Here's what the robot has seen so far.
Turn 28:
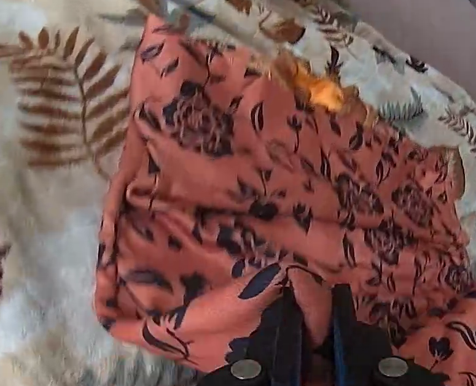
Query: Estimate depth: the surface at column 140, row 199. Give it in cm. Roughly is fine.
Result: The surface at column 140, row 199 appears at a camera distance of 24 cm.
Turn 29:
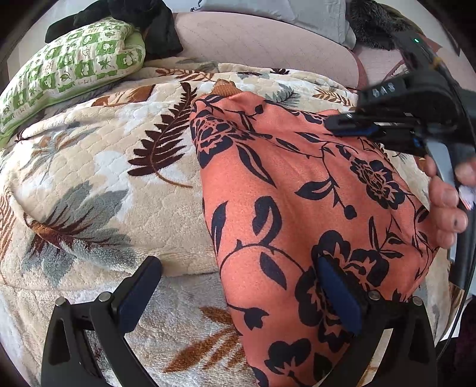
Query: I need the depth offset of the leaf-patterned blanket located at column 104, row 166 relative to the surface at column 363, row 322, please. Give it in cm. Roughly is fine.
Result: Seen from the camera, the leaf-patterned blanket located at column 104, row 166 lies further off than the surface at column 363, row 322 by about 11 cm.
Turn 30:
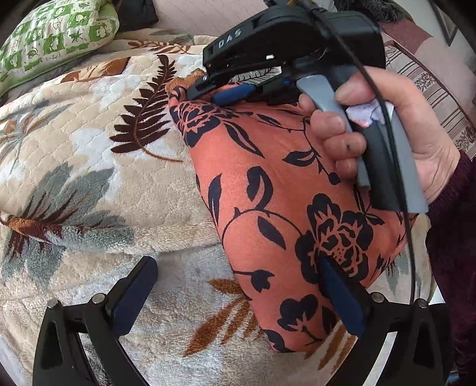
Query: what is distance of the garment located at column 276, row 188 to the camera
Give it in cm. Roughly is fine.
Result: Measured from the camera, the garment located at column 276, row 188 is 11 cm away.
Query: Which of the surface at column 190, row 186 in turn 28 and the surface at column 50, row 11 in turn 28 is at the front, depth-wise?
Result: Out of the surface at column 190, row 186 in turn 28 and the surface at column 50, row 11 in turn 28, closest to the camera is the surface at column 190, row 186 in turn 28.
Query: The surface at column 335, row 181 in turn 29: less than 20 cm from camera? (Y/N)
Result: Y
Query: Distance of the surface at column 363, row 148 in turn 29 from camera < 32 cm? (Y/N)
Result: Y
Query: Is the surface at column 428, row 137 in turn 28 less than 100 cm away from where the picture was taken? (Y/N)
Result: Y
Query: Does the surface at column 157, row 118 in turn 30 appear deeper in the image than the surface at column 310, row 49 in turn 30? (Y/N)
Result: Y
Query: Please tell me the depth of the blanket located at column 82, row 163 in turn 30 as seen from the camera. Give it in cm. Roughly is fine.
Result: The distance from the camera to the blanket located at column 82, row 163 in turn 30 is 13 cm.
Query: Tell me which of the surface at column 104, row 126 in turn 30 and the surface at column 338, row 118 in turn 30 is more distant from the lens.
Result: Of the two, the surface at column 104, row 126 in turn 30 and the surface at column 338, row 118 in turn 30, the farther is the surface at column 104, row 126 in turn 30.
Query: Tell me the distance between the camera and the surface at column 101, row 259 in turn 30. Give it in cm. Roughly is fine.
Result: Measured from the camera, the surface at column 101, row 259 in turn 30 is 10 cm away.
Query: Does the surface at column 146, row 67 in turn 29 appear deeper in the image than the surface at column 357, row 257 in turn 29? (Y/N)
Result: Y
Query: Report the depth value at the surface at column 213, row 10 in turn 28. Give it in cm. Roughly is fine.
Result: Relative to the camera, the surface at column 213, row 10 in turn 28 sits at a depth of 41 cm.
